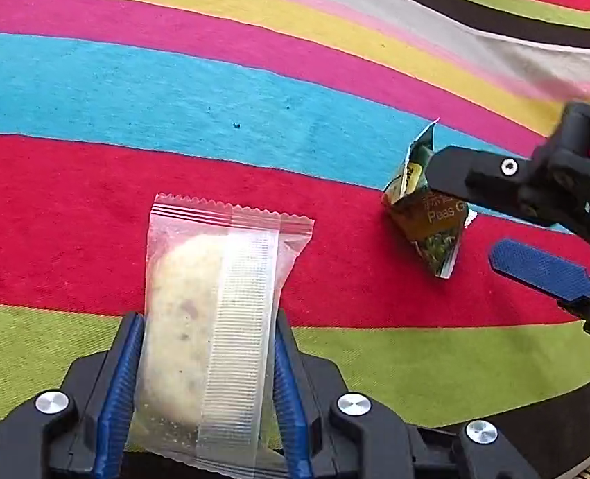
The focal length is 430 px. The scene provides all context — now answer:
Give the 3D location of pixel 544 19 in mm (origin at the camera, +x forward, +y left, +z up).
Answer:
(420, -332, 262)

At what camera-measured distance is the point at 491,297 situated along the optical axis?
208 millimetres

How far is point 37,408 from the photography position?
6.6cm

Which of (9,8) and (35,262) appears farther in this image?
(9,8)

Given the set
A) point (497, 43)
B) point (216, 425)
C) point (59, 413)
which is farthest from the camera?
point (497, 43)

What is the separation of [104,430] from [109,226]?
0.281 ft

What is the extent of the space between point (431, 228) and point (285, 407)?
12.4 cm

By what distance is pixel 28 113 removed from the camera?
140 millimetres

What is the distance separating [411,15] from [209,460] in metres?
0.38

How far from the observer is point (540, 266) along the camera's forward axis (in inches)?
7.27

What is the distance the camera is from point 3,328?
105mm

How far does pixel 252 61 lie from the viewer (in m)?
0.21

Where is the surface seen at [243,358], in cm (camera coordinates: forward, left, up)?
(10.4, 1.2, -3.0)

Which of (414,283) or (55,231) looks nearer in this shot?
(55,231)

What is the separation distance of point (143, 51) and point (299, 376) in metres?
0.17

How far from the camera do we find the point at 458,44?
358mm

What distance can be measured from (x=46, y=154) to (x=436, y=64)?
293 millimetres

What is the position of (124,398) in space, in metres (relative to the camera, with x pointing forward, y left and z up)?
(0.085, 0.036, -0.036)

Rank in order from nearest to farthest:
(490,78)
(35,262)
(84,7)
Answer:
1. (35,262)
2. (84,7)
3. (490,78)

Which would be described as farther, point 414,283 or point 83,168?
point 414,283

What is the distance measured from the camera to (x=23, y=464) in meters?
0.05

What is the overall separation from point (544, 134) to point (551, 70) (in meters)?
0.09

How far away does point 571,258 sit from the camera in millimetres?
277
